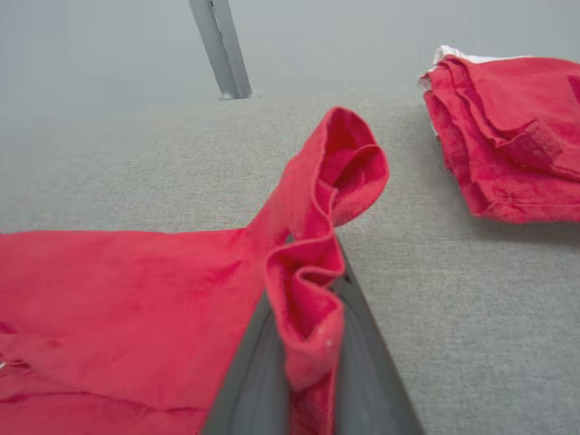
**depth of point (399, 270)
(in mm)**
Approx. 173 mm.

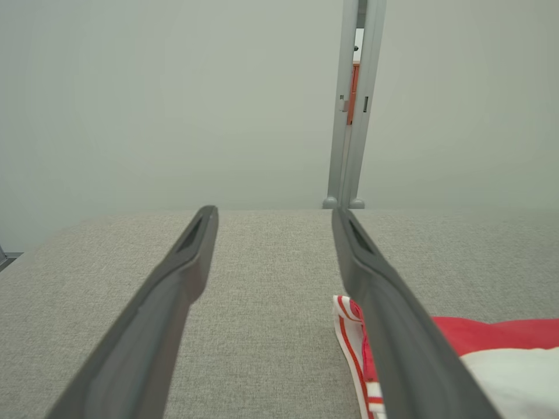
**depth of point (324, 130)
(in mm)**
Approx. 683 mm.

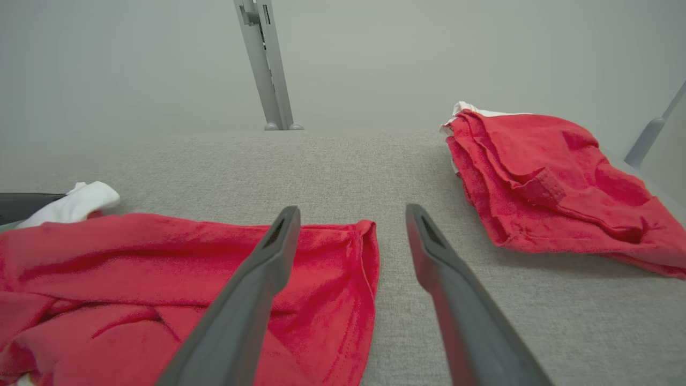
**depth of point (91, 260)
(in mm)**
Approx. 145 mm.

